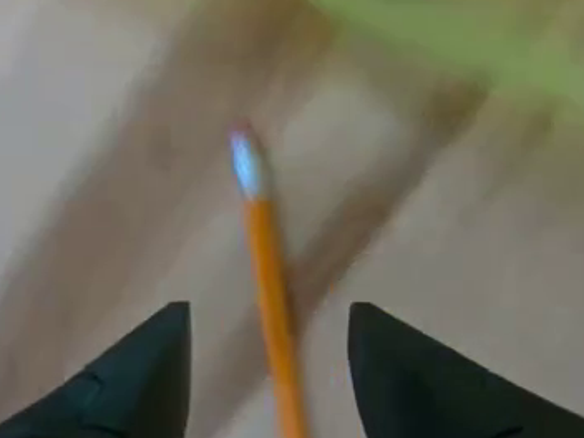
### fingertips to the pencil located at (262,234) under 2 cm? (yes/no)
no

